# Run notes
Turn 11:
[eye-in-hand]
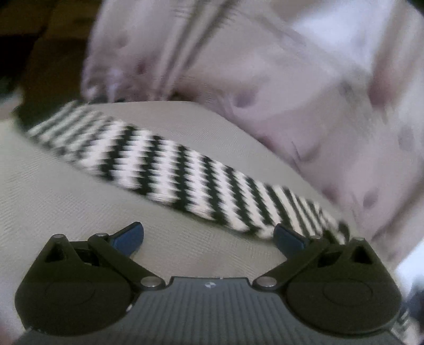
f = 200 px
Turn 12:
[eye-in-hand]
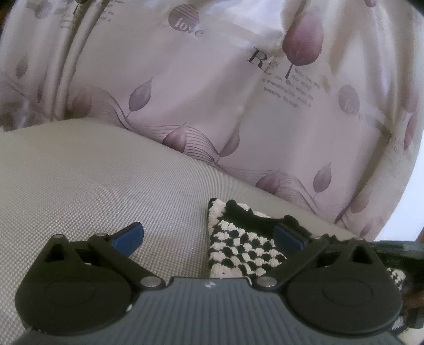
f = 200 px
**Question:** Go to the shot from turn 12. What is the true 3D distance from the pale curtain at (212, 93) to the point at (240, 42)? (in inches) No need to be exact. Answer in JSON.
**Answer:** {"answer_in": 6}

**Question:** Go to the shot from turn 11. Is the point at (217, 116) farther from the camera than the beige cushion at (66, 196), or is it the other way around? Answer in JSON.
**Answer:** {"answer": "point at (217, 116)"}

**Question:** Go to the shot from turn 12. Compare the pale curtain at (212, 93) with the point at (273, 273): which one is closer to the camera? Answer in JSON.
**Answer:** {"answer": "point at (273, 273)"}

